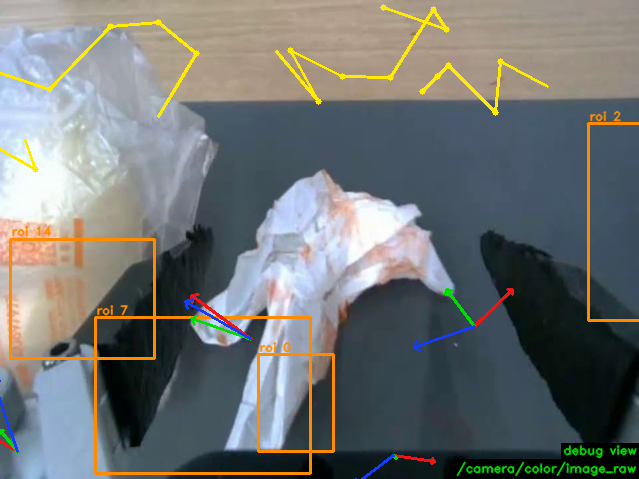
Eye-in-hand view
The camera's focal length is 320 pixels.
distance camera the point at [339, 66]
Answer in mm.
The point at [339, 66] appears at a camera distance of 213 millimetres.
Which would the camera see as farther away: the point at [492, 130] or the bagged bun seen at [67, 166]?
Between the bagged bun seen at [67, 166] and the point at [492, 130], the one that lies farther from the camera is the point at [492, 130].
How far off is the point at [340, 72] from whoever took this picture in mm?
The estimated depth of the point at [340, 72] from the camera is 211 millimetres.
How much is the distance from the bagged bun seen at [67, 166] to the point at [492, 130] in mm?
The segment joining the bagged bun seen at [67, 166] and the point at [492, 130] has a length of 194 millimetres.
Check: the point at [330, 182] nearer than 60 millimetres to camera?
No.
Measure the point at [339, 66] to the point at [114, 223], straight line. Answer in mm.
The point at [114, 223] lies at a distance from the point at [339, 66] of about 162 millimetres.
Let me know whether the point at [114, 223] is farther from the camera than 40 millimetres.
Yes.
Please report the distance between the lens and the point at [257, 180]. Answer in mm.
By my estimate, the point at [257, 180] is 172 millimetres from the camera.
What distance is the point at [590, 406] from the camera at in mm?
In camera coordinates, the point at [590, 406] has a depth of 76 millimetres.
